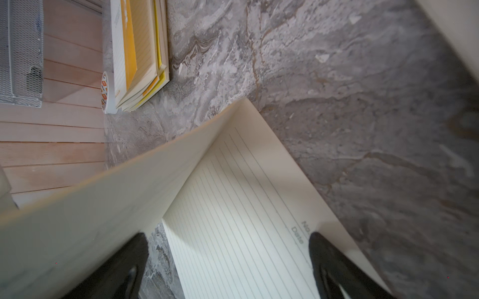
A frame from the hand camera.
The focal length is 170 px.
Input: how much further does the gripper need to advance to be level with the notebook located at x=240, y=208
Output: 1.5 in.
